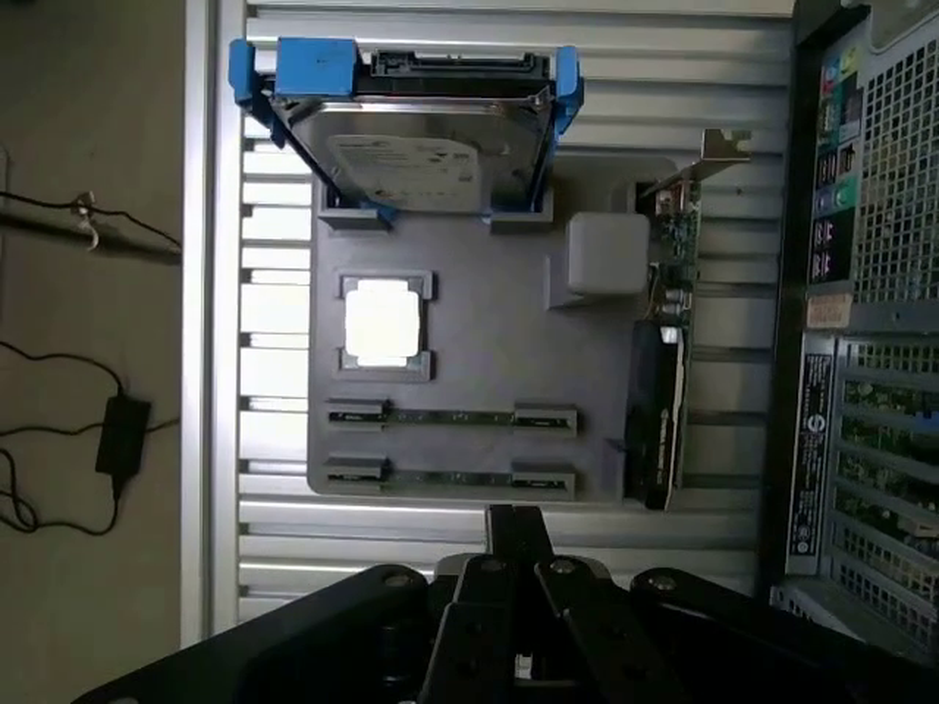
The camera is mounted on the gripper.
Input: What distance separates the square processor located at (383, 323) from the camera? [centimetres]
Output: Maybe 33.2 cm.
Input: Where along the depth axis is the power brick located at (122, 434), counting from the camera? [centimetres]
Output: Estimated at 124.9 cm.
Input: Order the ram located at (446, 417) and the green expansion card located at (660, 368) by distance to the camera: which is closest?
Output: It's the green expansion card.
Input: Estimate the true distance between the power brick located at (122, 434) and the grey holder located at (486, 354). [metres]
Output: 1.197 m
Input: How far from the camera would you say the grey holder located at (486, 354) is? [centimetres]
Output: It's about 34.4 cm away.
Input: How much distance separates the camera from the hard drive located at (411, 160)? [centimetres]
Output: 24.7 cm or so.
